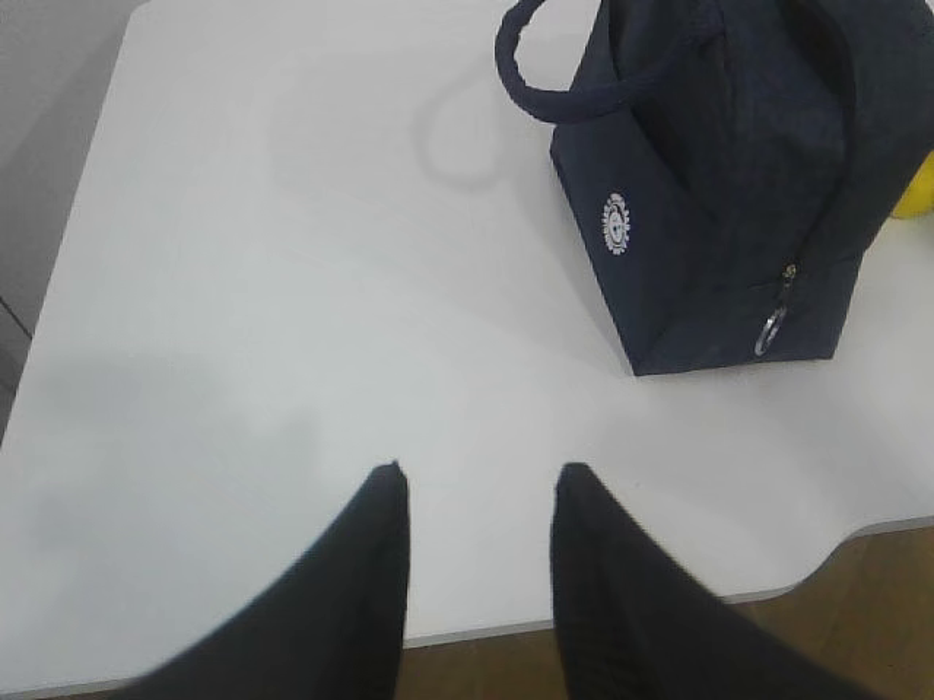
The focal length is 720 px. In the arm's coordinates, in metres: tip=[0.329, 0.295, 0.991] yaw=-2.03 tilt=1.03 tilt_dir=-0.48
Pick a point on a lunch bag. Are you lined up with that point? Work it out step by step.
Lunch bag: at (730, 177)
Where the gripper would land, going straight down: below the picture
Offset right in the picture: about 0.117 m
Offset up in the picture: about 0.205 m
Picture right, in the arm's axes = (cos(yaw), sin(yaw)) = (cos(-2.03), sin(-2.03)) = (-0.443, -0.896)
Picture up, in the arm's axes = (-sin(yaw), cos(yaw)) = (0.896, -0.443)
Move = offset right * picture right + offset up * picture up = 0.117 * (-0.443, -0.896) + 0.205 * (0.896, -0.443) = (0.132, -0.196) m
Goal = tip + move = (0.329, 0.295) + (0.132, -0.196) = (0.461, 0.099) m
Length of the move = sqrt(0.132^2 + (-0.196)^2) = 0.236 m
Lined up (within 0.02 m)? 0.236 >= 0.02, so no
